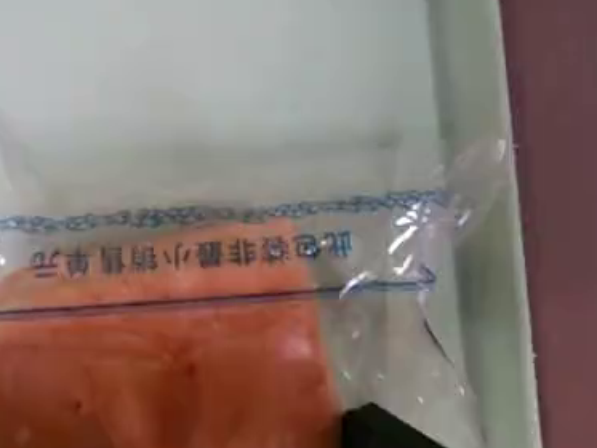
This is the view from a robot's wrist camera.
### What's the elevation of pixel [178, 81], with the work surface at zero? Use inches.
0.0

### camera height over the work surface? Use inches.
6.0

